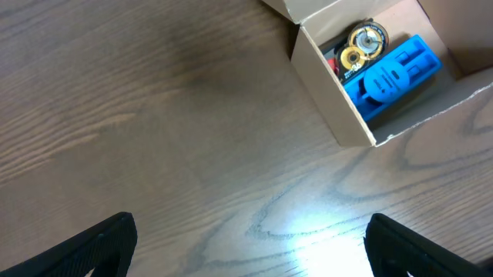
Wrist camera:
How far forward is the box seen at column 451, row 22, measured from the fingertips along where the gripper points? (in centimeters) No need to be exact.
approximately 26 cm

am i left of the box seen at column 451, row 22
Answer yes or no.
yes

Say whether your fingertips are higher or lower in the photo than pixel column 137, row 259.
higher

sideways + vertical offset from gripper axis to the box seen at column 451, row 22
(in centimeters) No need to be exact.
25 cm to the right; 7 cm up

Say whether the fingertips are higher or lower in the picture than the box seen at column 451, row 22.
lower

